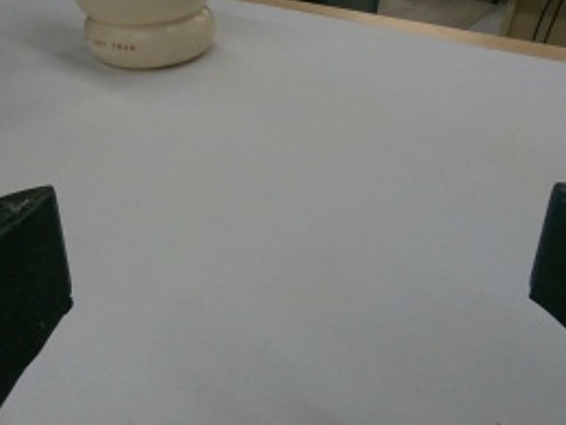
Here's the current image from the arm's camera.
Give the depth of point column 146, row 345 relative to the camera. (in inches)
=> 6.3
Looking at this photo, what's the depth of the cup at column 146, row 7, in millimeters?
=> 321
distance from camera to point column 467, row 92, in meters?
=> 0.318
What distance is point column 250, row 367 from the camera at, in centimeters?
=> 15.4
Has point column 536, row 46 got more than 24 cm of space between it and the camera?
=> yes
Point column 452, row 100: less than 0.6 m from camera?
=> yes
